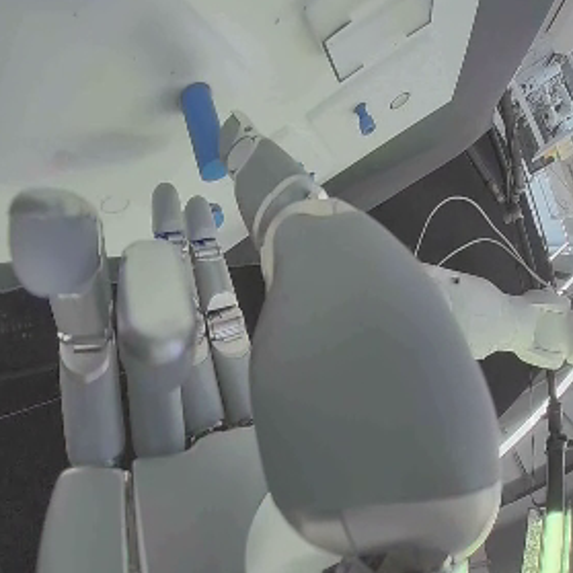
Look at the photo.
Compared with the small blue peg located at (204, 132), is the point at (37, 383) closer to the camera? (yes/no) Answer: No.
